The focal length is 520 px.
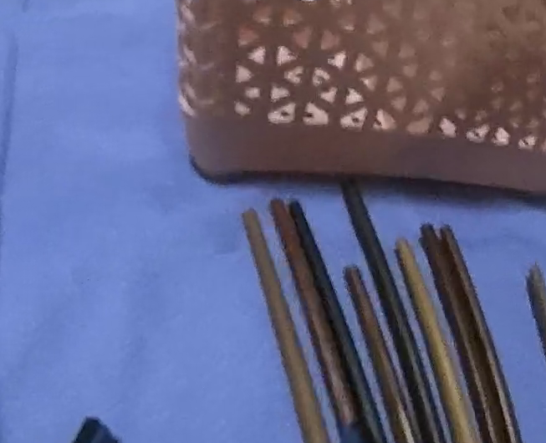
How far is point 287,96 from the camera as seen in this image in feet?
0.487

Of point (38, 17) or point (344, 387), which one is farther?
point (38, 17)

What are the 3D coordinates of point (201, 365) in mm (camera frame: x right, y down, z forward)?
(-19, 38, 133)

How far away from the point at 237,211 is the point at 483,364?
0.297 ft

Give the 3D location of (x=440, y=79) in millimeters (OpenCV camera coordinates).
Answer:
(50, -44, 146)

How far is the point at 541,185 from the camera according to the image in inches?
7.46

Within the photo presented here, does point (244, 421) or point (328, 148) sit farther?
point (328, 148)

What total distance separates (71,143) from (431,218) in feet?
0.430

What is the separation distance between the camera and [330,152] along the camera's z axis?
0.552ft

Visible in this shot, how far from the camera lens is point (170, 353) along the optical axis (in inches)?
5.27

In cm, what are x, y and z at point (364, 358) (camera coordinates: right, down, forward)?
(2.6, 3.8, 14.1)

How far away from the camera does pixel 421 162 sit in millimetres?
175

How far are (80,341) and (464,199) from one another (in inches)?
5.62

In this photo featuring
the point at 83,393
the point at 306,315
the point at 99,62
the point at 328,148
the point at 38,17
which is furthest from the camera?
the point at 38,17

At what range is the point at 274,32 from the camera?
0.427 ft

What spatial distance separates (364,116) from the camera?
157mm

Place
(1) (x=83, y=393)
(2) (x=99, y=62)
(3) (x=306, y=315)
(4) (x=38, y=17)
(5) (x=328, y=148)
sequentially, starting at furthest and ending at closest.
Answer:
(4) (x=38, y=17) → (2) (x=99, y=62) → (5) (x=328, y=148) → (3) (x=306, y=315) → (1) (x=83, y=393)

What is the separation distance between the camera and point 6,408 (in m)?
0.116

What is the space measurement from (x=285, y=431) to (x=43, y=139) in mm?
133

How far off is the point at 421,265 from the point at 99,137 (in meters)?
0.121

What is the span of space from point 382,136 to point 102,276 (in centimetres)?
9.7

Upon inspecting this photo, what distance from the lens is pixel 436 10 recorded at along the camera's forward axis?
0.126 m

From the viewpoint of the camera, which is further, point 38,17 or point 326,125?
point 38,17
